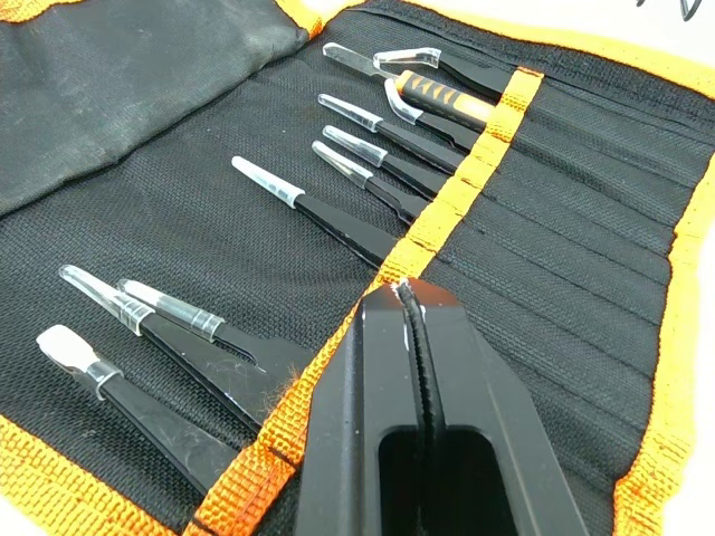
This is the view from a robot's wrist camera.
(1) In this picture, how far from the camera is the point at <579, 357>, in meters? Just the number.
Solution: 0.102
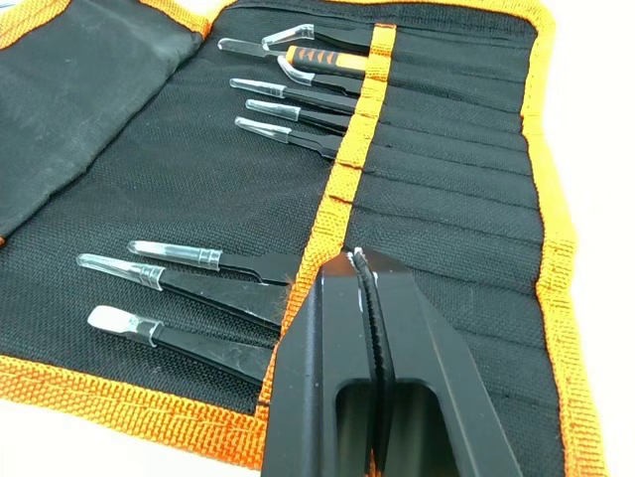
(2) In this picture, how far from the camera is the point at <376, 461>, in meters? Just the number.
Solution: 0.064
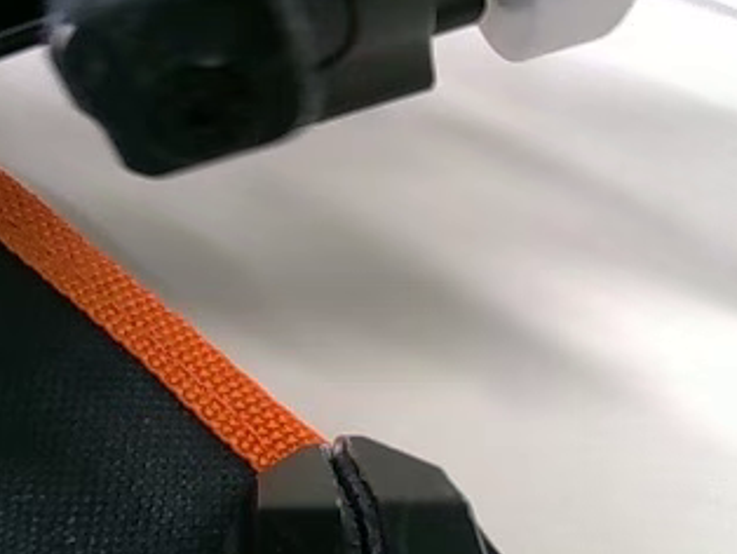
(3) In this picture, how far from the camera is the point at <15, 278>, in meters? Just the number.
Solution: 0.107
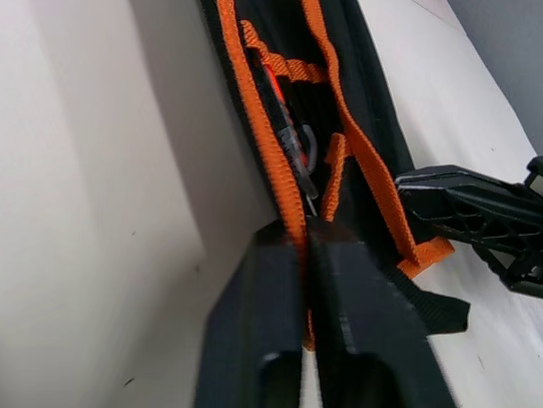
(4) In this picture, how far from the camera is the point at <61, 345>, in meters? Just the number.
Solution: 0.076
